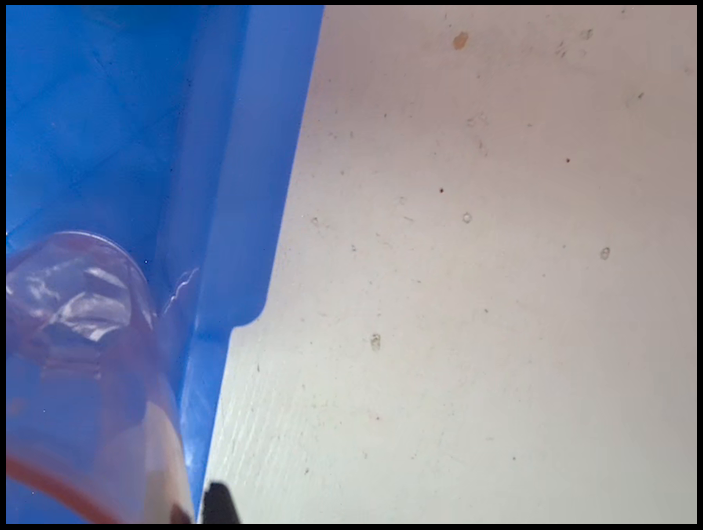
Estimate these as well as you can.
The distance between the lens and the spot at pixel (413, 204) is 26.6 centimeters.
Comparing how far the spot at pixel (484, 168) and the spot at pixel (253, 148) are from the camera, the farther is the spot at pixel (484, 168).
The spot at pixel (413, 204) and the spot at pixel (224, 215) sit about 14.5 centimeters from each other.
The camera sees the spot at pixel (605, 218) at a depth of 30.8 centimeters.
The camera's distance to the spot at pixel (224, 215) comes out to 13.5 centimeters.
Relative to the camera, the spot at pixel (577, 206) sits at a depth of 30.1 centimeters.
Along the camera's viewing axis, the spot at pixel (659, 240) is 32.4 centimeters out.
